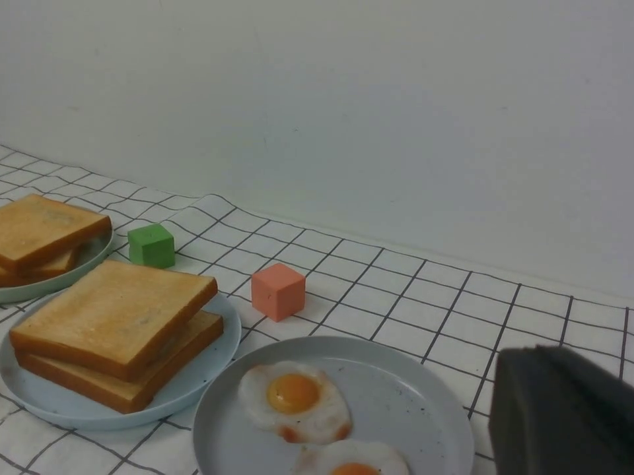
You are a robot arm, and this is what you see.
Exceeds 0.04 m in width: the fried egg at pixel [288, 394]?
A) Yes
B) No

A) Yes

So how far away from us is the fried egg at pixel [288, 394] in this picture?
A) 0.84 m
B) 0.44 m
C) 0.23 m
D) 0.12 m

B) 0.44 m

